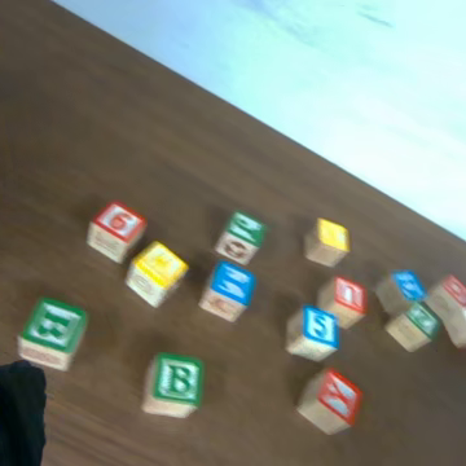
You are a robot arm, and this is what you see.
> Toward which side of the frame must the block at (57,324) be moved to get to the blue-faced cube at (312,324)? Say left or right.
right
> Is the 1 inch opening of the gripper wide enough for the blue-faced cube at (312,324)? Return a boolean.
false
